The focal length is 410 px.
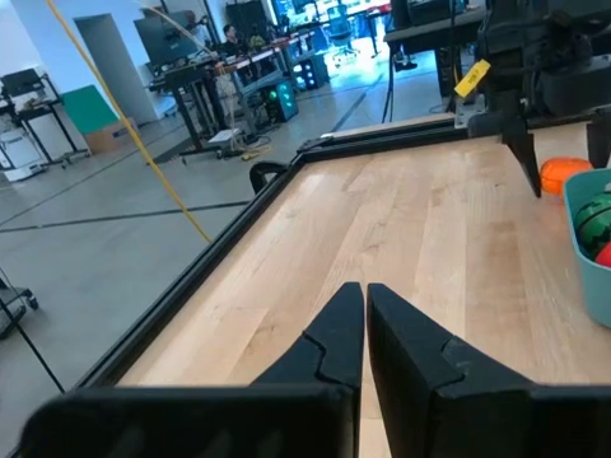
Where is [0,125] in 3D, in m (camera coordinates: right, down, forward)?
(-3.806, -1.297, 5.341)

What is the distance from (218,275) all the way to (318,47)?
16.170 ft

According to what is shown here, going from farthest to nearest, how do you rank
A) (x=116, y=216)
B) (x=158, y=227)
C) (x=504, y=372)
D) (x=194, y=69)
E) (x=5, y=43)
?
1. (x=5, y=43)
2. (x=194, y=69)
3. (x=116, y=216)
4. (x=158, y=227)
5. (x=504, y=372)

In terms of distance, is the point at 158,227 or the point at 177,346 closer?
the point at 177,346

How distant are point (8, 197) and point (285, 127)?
358.4cm

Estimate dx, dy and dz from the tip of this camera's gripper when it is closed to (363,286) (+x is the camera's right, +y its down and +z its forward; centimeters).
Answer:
(4.0, 3.6, 29.1)

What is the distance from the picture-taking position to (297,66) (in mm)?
4909

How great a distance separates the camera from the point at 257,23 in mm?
4562

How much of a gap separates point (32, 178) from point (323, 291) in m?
6.292

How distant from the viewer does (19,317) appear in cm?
232.0

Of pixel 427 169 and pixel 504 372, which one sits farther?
pixel 427 169

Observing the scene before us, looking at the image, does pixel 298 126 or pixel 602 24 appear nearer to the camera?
pixel 602 24

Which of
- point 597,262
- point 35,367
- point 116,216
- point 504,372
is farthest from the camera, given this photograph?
point 116,216

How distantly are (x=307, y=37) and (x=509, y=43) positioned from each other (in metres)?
4.880

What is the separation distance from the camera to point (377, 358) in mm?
91

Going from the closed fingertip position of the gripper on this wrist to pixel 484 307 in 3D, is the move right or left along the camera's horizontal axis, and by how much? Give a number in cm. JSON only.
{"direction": "right", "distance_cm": 12.9}

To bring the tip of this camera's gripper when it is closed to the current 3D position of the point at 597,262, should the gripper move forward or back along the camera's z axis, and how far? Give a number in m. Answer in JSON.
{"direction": "forward", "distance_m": 0.169}

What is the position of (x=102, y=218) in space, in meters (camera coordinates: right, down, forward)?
(-1.695, -0.090, 3.537)

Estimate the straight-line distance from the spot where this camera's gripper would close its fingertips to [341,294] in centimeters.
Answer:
1.4

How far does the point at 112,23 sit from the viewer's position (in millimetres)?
5197

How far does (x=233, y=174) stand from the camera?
358.8 cm

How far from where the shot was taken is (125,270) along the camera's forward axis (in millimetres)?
2507

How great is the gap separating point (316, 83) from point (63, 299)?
3796mm

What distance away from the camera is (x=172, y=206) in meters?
3.290

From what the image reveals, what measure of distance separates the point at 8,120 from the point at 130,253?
158.23 inches

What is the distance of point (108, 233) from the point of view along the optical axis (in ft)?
10.378

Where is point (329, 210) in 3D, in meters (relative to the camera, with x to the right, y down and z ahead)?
(0.034, -0.026, 0.580)
